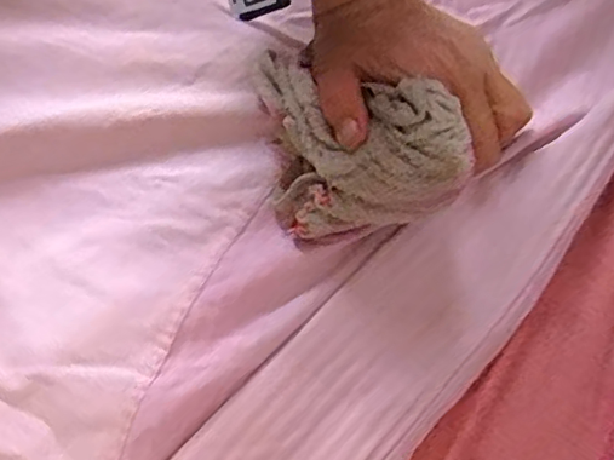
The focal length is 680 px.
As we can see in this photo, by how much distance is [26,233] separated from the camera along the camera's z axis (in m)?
0.370

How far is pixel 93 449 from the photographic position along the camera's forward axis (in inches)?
12.27

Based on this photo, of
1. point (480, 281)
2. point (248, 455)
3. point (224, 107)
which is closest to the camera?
point (248, 455)

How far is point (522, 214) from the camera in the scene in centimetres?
36.0

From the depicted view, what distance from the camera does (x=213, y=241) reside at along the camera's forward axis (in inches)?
13.90

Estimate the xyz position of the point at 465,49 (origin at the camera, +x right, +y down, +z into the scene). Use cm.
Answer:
(8.3, -9.5, 35.7)

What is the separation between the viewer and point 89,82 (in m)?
0.394

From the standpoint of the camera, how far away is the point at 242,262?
0.344 metres

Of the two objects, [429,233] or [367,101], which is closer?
[367,101]

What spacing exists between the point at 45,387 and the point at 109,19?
0.221m

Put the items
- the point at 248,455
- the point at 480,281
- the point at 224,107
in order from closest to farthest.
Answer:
the point at 248,455 < the point at 480,281 < the point at 224,107

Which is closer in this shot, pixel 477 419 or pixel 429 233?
pixel 477 419

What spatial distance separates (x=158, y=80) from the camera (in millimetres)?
395

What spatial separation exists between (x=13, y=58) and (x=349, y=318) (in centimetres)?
25.2

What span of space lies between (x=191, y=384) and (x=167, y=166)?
12.3 centimetres

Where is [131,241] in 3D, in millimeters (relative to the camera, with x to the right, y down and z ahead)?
(-93, 6, 356)

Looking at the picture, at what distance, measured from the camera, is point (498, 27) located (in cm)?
38.7

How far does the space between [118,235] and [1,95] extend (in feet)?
0.378

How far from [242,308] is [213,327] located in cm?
1.7

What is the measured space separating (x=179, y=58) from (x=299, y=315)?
0.172 m

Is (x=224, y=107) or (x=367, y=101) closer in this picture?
(x=367, y=101)

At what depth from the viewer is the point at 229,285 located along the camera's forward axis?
339 mm

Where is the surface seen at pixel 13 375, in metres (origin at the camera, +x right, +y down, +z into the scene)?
(-0.144, 0.072, 0.331)
